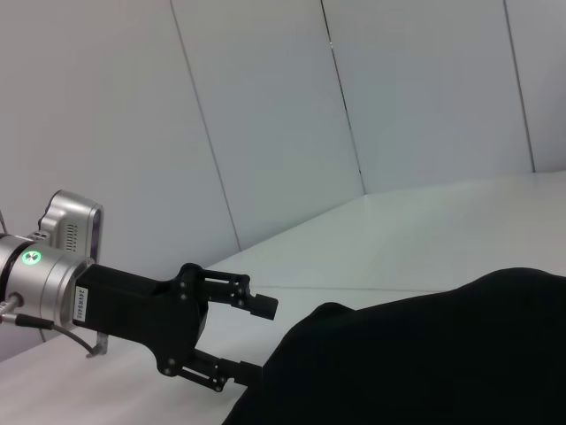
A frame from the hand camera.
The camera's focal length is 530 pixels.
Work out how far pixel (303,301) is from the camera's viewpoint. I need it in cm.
Roughly 64.3 cm.

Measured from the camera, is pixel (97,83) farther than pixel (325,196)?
No.

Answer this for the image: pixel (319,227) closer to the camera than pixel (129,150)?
No.

